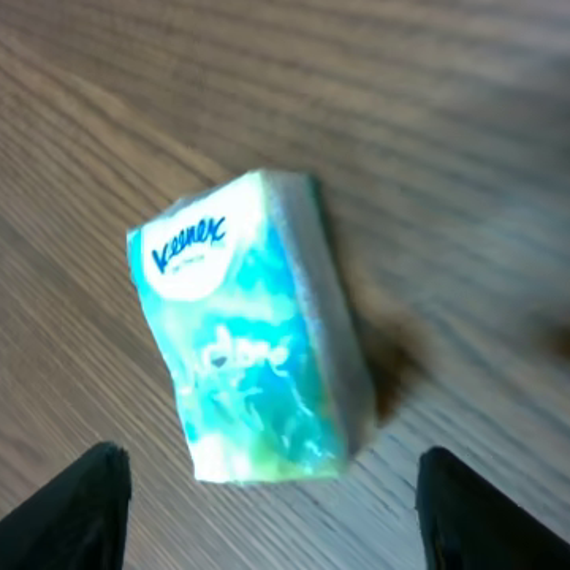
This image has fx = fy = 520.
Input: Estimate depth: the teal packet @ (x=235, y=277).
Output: about 12.4 centimetres
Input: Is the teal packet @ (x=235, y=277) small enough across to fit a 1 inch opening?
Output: no
